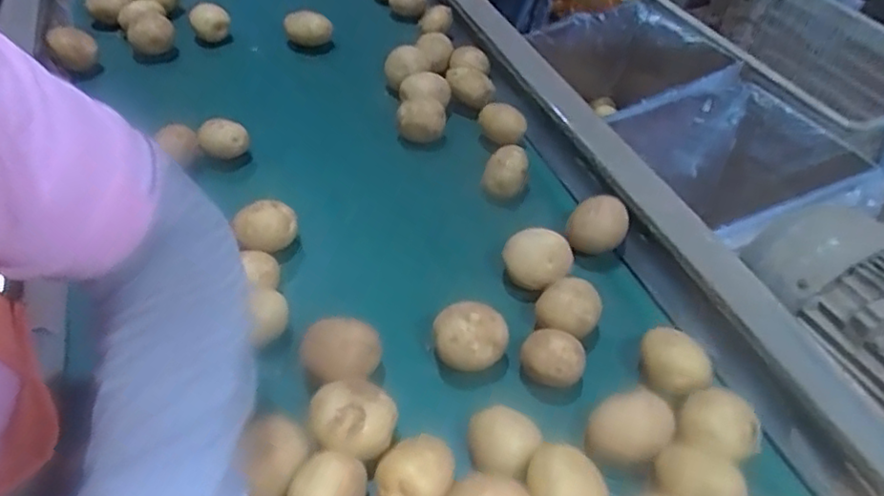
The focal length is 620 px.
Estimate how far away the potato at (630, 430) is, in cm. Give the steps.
Edge pixels: (587, 426), (675, 426)
True span ≈ 6.3 cm
Apparent span = 675 - 587 = 88 px
Distance from the camera = focal length · true span / apparent span = 620 · 6.3 / 88 = 44.4 cm
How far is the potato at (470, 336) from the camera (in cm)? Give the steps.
Edge pixels: (433, 336), (509, 336)
True span ≈ 5.8 cm
Apparent span = 509 - 433 = 76 px
Distance from the camera = focal length · true span / apparent span = 620 · 5.8 / 76 = 47.3 cm
